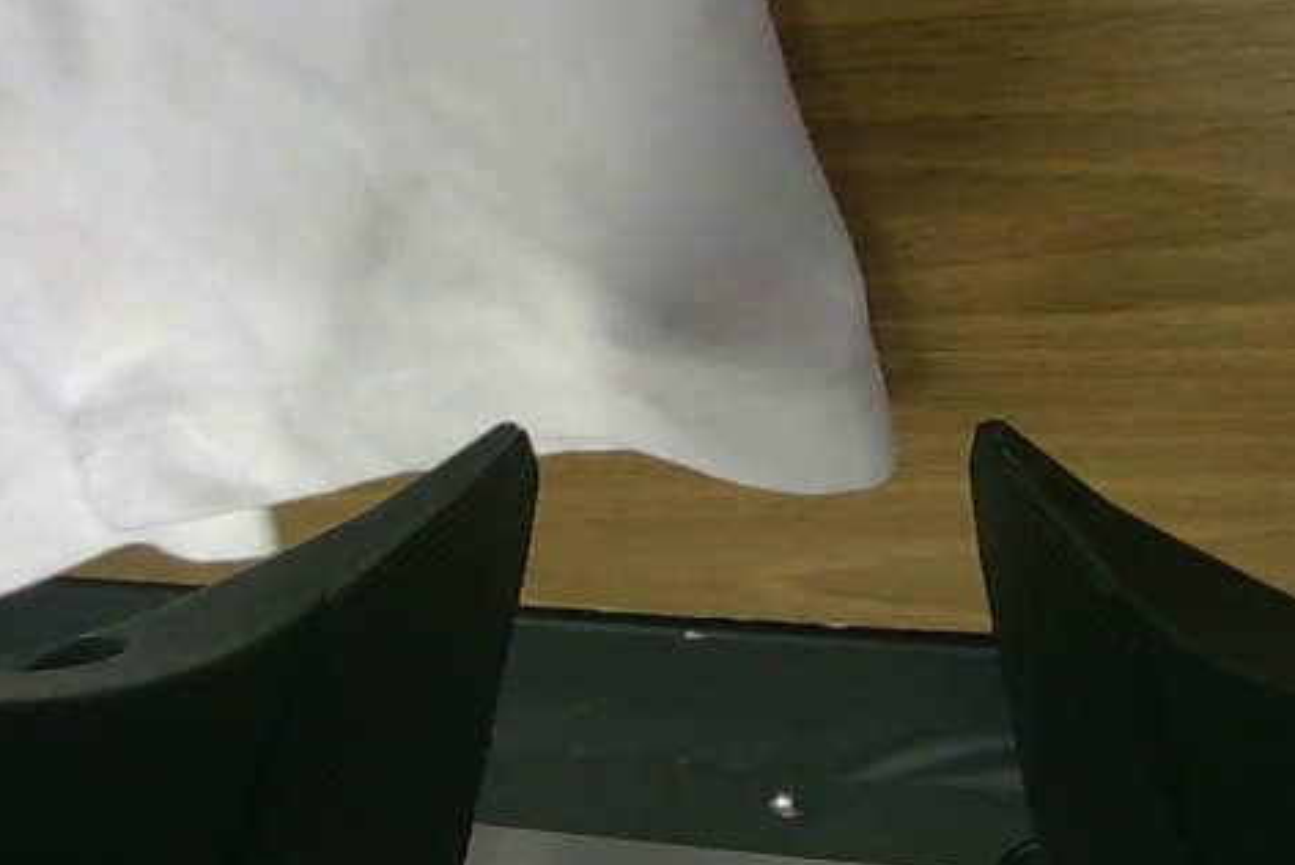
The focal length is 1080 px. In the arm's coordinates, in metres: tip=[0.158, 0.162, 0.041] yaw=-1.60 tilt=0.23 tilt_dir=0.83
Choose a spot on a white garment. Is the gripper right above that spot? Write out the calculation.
White garment: pixel (352, 122)
Going straight down, the gripper lands at: (770, 356)
Error right in the picture: about -0.061 m
Error up in the picture: about 0.032 m
Picture right, in the arm's axes = (cos(yaw), sin(yaw)) = (cos(-1.60), sin(-1.60)) = (-0.029, -1.000)
Picture up, in the arm's axes = (-sin(yaw), cos(yaw)) = (1.000, -0.029)
Move = error right * picture right + error up * picture up = -0.061 * (-0.029, -1.000) + 0.032 * (1.000, -0.029) = (0.034, 0.060) m
Goal = tip + move = (0.158, 0.162) + (0.034, 0.060) = (0.192, 0.222) m
Length of the move = sqrt(0.034^2 + 0.060^2) = 0.069 m
Lined up (within 0.02 m)? 0.069 >= 0.02, so no
